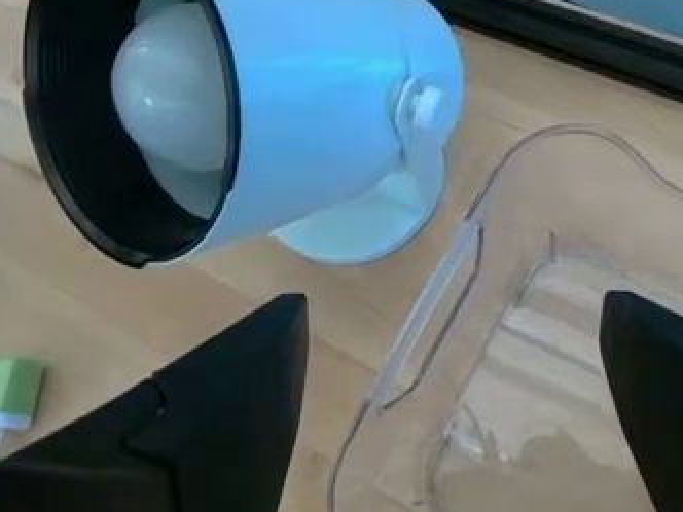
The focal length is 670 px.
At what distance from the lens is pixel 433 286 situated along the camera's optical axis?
333 mm

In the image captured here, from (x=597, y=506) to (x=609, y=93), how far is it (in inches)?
8.03

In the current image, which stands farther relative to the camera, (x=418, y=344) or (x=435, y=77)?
(x=418, y=344)

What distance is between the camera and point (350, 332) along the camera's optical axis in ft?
1.118

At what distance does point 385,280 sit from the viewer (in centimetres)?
34.3

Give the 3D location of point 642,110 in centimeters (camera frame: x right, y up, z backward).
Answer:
(15.7, 7.6, -33.2)

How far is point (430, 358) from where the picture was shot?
32.6 cm

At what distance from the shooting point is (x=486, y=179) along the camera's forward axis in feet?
1.129

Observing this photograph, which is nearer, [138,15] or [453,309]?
[138,15]

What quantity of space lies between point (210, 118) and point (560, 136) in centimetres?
19.5

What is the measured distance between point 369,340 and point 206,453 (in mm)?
271

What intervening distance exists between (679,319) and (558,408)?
0.227m

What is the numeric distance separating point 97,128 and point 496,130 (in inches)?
7.84

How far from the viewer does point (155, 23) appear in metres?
0.222

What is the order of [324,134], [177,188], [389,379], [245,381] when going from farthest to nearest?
1. [389,379]
2. [177,188]
3. [324,134]
4. [245,381]

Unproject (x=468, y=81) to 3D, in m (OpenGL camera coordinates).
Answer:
(0.071, 0.098, -0.364)

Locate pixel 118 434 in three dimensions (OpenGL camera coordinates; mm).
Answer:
(-21, -17, -66)

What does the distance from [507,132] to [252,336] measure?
0.945 ft

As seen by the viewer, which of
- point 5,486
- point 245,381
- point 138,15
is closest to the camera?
point 5,486

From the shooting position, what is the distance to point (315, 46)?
8.26 inches

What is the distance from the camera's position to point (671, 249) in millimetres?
308

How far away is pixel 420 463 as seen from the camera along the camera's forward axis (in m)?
0.313
